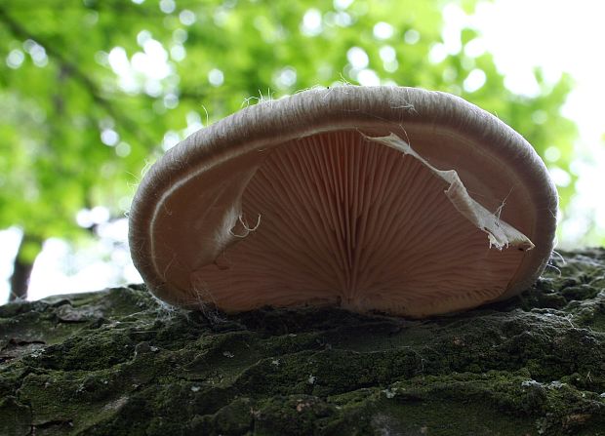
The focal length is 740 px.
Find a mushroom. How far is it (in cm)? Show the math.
Location: (345, 206)
Edge pixels: (132, 218), (556, 197)
Size in pixels = √((556 − 132)² + (218 − 197)²) = 425 px
Real size ≈ 9.2 cm
Distance = focal length × real size ÷ size in pixels = 740 × 9.2 ÷ 425 = 16.0 cm
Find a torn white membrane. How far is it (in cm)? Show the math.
Location: (465, 202)
Edge pixels: (368, 138), (530, 249)
Size in pixels = √((530 − 368)² + (249 − 138)²) = 196 px
Real size ≈ 3.8 cm
Distance = focal length × real size ÷ size in pixels = 740 × 3.8 ÷ 196 = 14.3 cm
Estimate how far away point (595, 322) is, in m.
0.163
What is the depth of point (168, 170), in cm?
14.9
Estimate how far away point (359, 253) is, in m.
0.173
